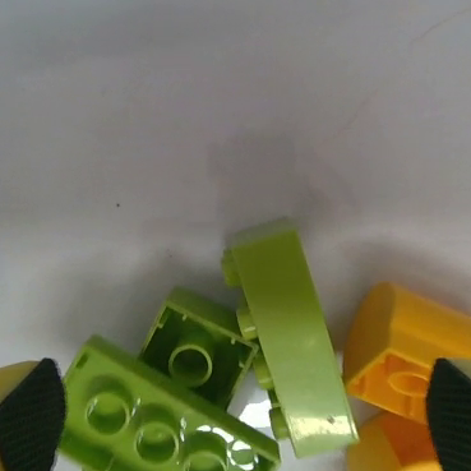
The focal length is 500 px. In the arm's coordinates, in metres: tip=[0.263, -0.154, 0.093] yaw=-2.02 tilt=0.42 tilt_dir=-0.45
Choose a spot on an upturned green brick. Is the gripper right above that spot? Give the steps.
Upturned green brick: at (195, 346)
Spot straight below the gripper: (243, 317)
Error right in the picture ≈ -0.014 m
Error up in the picture ≈ -0.009 m
Picture right, in the arm's axes = (cos(yaw), sin(yaw)) = (cos(-2.02), sin(-2.02)) = (-0.434, -0.901)
Picture up, in the arm's axes = (-sin(yaw), cos(yaw)) = (0.901, -0.434)
Move = error right · picture right + error up · picture up = -0.014 · (-0.434, -0.901) + (-0.009) · (0.901, -0.434) = (-0.002, 0.017) m
Target = tip + move = (0.263, -0.154) + (-0.002, 0.017) = (0.261, -0.137) m
Length of the move = √((-0.002)² + 0.017²) = 0.017 m
Lined up (within 0.02 m)? 0.017 < 0.02, so yes
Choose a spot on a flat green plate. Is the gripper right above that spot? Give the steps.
Flat green plate: at (165, 443)
Spot straight below the gripper: (243, 317)
Error right in the picture ≈ -0.023 m
Error up in the picture ≈ -0.035 m
Picture right, in the arm's axes = (cos(yaw), sin(yaw)) = (cos(-2.02), sin(-2.02)) = (-0.434, -0.901)
Picture up, in the arm's axes = (-sin(yaw), cos(yaw)) = (0.901, -0.434)
Move = error right · picture right + error up · picture up = -0.023 · (-0.434, -0.901) + (-0.035) · (0.901, -0.434) = (-0.022, 0.036) m
Target = tip + move = (0.263, -0.154) + (-0.022, 0.036) = (0.241, -0.118) m
Length of the move = √((-0.022)² + 0.036²) = 0.042 m
Lined up (within 0.02 m)? 0.042 ≥ 0.02, so no
